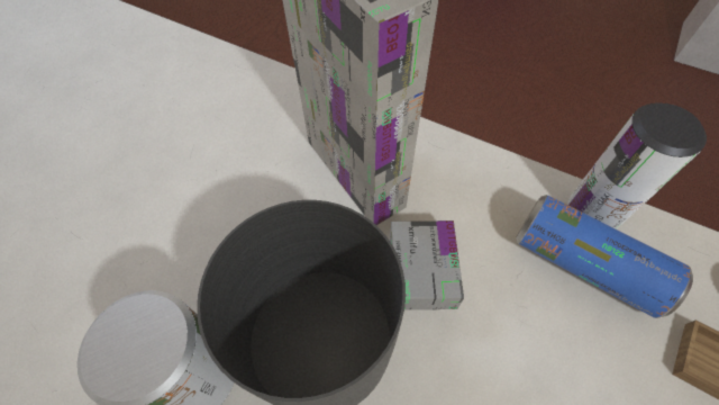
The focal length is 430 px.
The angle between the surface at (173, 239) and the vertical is 90°.
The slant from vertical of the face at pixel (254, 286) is 2°.
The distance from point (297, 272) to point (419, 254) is 11.3 centimeters.
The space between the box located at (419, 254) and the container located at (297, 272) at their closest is 0.6 centimeters.
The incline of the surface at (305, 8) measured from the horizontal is 90°.
